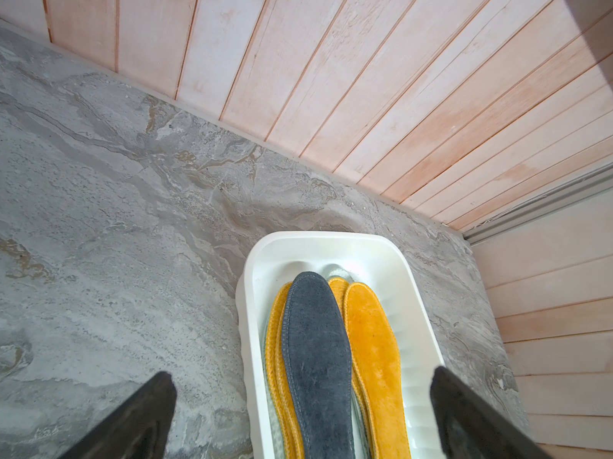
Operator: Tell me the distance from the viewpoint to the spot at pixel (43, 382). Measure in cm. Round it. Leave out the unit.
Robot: 18
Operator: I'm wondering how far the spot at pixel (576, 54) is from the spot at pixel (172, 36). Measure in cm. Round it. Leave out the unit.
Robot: 52
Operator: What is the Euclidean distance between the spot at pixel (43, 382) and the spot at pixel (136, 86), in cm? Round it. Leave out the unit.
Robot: 30
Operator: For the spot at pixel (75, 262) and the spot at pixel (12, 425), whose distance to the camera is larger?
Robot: spot at pixel (75, 262)
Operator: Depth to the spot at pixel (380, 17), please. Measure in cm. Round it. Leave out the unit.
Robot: 31
